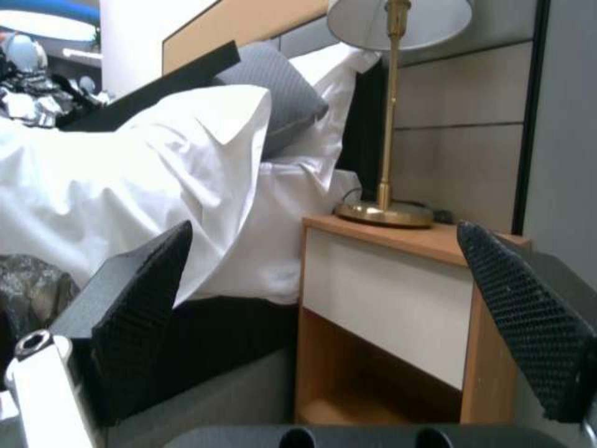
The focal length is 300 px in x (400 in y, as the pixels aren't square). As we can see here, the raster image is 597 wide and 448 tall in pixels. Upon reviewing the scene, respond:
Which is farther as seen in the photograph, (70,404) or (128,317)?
(128,317)

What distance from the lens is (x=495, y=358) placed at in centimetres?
52.7

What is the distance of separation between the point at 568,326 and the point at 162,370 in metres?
0.597

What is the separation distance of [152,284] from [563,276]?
4.69 inches

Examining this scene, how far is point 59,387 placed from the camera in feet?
0.199

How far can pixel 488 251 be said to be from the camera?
0.329 ft

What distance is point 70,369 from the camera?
2.61 inches

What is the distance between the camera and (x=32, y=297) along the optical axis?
22.7 centimetres

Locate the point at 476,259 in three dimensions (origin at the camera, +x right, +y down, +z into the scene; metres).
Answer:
(0.065, 0.010, 0.108)

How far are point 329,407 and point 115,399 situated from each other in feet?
2.770

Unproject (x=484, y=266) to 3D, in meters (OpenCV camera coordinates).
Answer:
(0.064, 0.011, 0.103)

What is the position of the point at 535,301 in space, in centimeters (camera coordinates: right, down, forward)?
(6.5, 1.6, 8.1)

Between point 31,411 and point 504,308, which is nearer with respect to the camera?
point 31,411

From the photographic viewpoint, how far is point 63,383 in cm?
6.1

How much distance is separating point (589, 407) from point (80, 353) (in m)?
0.122

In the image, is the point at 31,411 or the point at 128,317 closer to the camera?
the point at 31,411

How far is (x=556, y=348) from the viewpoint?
2.95 inches

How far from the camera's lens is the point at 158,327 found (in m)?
0.096

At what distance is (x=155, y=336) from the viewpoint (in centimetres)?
9.4

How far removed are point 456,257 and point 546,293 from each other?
45.6 centimetres
